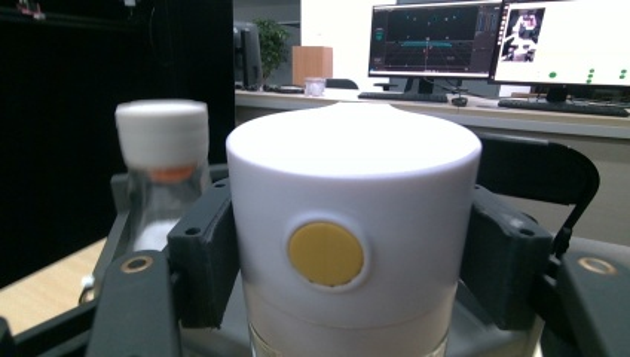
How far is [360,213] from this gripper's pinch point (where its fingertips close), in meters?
0.053

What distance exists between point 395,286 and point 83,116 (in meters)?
1.616

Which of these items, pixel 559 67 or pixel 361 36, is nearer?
pixel 559 67

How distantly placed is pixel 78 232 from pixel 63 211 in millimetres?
113

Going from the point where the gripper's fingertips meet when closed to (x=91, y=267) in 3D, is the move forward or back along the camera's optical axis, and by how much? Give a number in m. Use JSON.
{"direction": "forward", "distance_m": 0.359}

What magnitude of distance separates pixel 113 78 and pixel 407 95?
1.386m

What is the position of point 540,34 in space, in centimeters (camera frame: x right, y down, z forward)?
(97.2, -61.6, 137.8)

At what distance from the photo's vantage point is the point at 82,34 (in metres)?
1.287

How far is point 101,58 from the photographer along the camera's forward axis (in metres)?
1.374

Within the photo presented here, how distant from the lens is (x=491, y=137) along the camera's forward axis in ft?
2.564

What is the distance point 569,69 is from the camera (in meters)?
1.355

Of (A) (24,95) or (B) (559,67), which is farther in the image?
(B) (559,67)

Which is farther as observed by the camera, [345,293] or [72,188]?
[72,188]

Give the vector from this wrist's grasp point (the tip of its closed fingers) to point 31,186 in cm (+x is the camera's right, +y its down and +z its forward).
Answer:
(-104.7, 2.4, 107.0)

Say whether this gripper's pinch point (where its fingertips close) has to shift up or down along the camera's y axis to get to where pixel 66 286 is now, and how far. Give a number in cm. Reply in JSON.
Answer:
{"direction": "down", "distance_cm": 13.8}

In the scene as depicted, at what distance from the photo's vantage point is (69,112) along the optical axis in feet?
4.183

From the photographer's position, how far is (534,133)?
126.7cm

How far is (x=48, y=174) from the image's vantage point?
1226 millimetres

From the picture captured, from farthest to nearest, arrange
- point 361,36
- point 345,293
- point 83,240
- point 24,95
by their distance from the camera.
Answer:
point 361,36
point 83,240
point 24,95
point 345,293

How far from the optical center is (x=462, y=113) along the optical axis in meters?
1.362

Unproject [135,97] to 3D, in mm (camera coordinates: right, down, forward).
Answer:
(-843, -384, 1526)

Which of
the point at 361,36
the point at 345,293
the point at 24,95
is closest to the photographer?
the point at 345,293

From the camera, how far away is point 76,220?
4.377 feet

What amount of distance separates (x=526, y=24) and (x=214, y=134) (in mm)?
1489

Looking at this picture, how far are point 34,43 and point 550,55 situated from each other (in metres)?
2.018

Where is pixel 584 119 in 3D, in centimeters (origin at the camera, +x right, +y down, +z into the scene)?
(100.8, -21.9, 119.5)

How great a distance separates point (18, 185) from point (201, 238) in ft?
4.879
